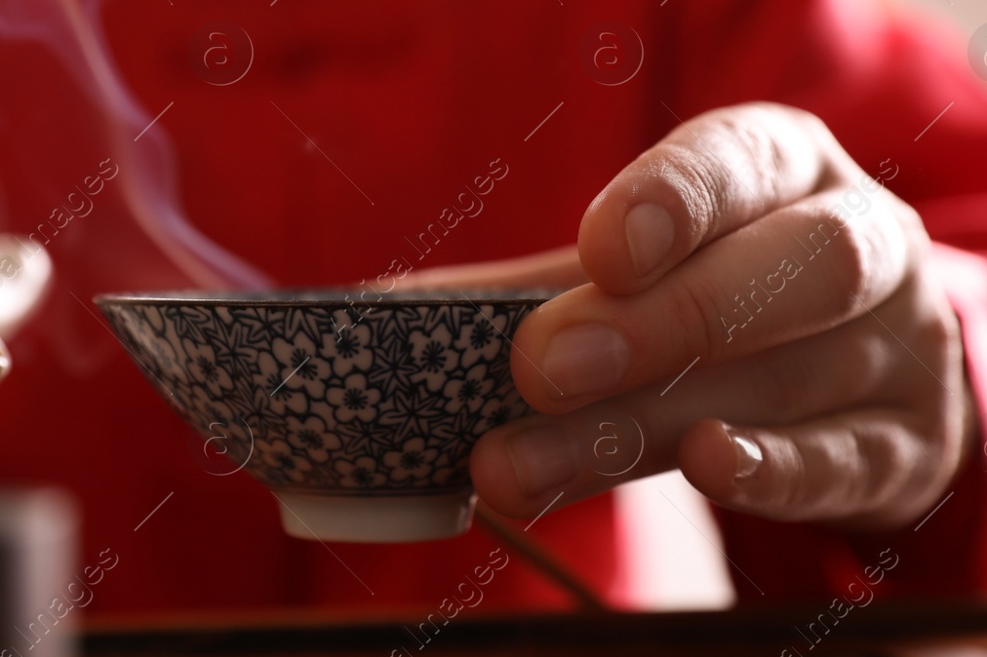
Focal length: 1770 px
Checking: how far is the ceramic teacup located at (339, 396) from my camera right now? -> Approx. 31.9 cm
